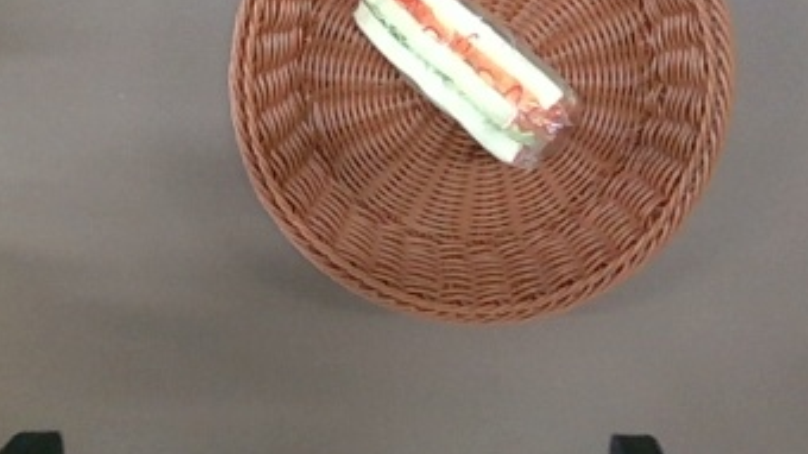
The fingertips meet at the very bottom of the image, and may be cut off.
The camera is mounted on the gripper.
**Am I, at my fingertips, closer than 200mm to the basket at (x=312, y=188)? Answer yes or no.**
no

**aim check on the sandwich, tolerance 48mm
Answer yes or no.**
no

**If the end effector travels 200mm straight along where it's pointed, does it stop short of the sandwich? Answer yes or no.**
yes

